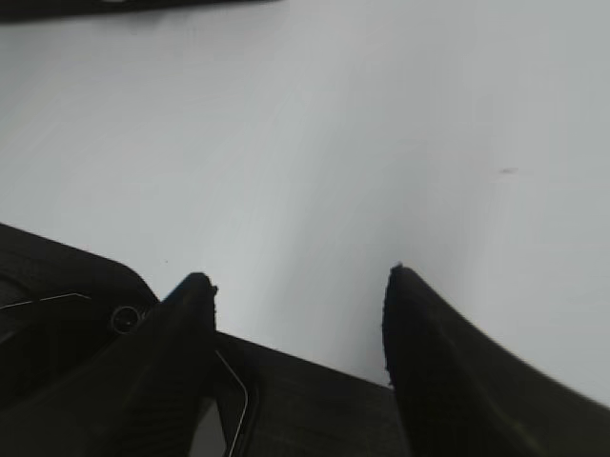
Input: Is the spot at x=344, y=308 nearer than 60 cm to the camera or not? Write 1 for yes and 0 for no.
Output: 1
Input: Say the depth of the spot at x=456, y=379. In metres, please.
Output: about 0.075 m
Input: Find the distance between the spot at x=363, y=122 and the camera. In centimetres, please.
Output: about 36.7 cm
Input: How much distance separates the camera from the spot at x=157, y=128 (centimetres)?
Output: about 36.6 cm
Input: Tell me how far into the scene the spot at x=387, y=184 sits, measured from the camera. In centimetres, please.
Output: about 35.8 cm
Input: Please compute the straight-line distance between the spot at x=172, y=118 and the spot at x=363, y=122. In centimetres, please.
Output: about 14.9 cm
